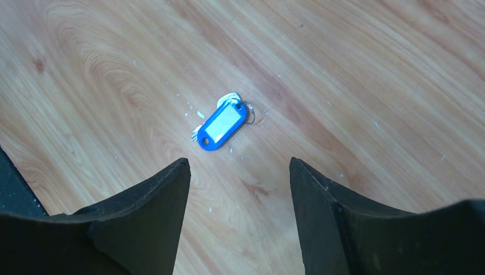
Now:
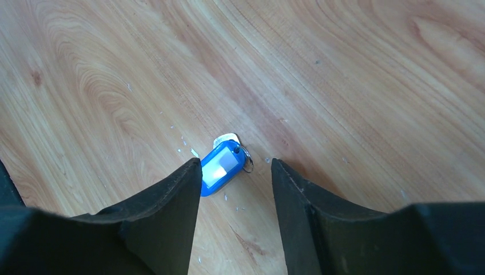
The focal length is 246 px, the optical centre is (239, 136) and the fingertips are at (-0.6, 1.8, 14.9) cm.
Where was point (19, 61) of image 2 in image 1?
[19, 50]
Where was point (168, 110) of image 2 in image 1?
[174, 80]
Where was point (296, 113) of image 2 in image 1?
[287, 69]
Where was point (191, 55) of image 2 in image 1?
[192, 29]
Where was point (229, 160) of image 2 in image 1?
[232, 116]
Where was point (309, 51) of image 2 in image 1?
[294, 17]
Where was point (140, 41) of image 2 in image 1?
[144, 21]
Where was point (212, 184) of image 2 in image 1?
[218, 140]
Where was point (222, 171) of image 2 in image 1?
[226, 126]
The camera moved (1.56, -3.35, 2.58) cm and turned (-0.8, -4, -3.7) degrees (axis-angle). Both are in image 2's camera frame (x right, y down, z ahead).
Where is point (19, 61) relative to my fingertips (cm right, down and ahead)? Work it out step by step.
In image 1: (19, 50)
Lens distortion: small
Without the rotation = (19, 50) rotated by (0.8, 4, 3.7) degrees = (53, 38)
Disparity in x = 53 - 19 = 34 px
Pixels from centre = 53 - 239 = -186 px
Depth = (focal length · move right - pixels from centre · move ahead) / disparity = (246 · 1.56 - (-186) · 2.58) / 34 = (383.76 - (-479.88)) / 34 = 863.64 / 34 = 25.4 cm
Right of the camera ≈ -23.0 cm
Down from the camera ≈ -7.8 cm
Offset = (right, down, depth) - fingertips = (-23.0, -7.8, 25.4) - (-0.6, 1.8, 14.9) = (-22.4, -9.6, 10.5) cm
Between the fingers? no
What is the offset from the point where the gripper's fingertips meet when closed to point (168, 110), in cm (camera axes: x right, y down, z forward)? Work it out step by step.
In image 1: (174, 80)
Lens distortion: small
Without the rotation = (174, 80) rotated by (0.8, 4, 3.7) degrees = (196, 74)
Disparity in y = 74 - 110 = -36 px
Pixels from centre = 74 - 136 = -62 px
Depth = (focal length · move down - pixels from centre · move ahead) / disparity = (246 · (-3.35) - (-62) · 2.58) / (-36) = (-824.1 - (-159.96)) / (-36) = -664.14 / (-36) = 18.4 cm
Right of the camera = (x - centre x) · depth / focal length = (168 - 239) · 18.4 / 246 = -5.3 cm
Down from the camera = (y - centre y) · depth / focal length = (110 - 136) · 18.4 / 246 = -1.9 cm
Offset = (right, down, depth) - fingertips = (-5.3, -1.9, 18.4) - (-0.6, 1.8, 14.9) = (-4.7, -3.7, 3.5) cm
Between the fingers? no
